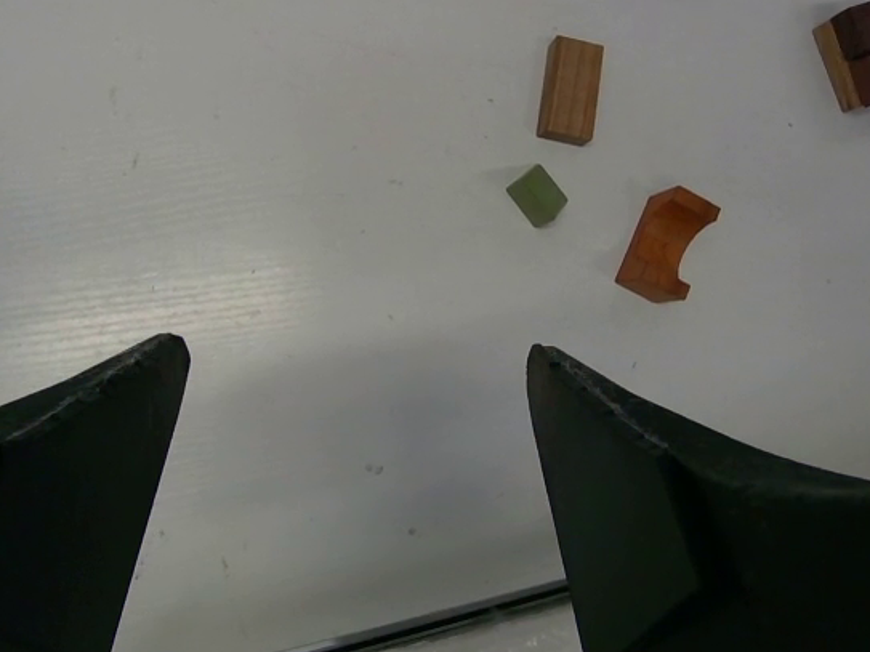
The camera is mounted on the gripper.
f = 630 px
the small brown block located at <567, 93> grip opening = 3.3 cm.
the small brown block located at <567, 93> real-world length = 6.1 cm.
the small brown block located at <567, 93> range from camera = 36.7 cm.
